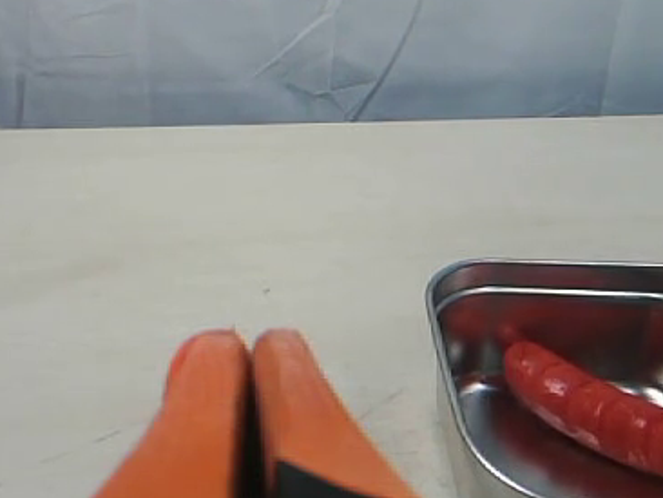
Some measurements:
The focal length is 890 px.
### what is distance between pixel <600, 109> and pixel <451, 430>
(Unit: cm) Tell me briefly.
Best guess: 54.0 cm.

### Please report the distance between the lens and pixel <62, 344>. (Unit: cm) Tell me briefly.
It's roughly 45.3 cm from the lens.

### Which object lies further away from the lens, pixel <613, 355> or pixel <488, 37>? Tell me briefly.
Pixel <488, 37> is further.

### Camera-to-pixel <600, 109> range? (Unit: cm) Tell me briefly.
Roughly 83.8 cm.

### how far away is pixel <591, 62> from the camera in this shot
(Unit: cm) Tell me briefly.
80.8 cm.

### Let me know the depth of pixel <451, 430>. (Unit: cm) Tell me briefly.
About 37.6 cm from the camera.

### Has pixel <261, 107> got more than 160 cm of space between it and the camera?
no

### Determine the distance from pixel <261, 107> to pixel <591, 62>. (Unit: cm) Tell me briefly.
That's roughly 29.3 cm.

